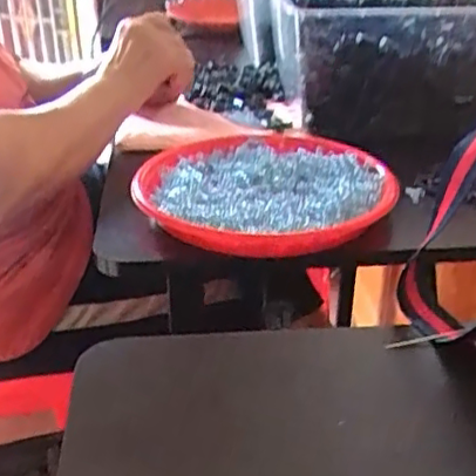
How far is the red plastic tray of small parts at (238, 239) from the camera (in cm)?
67.8
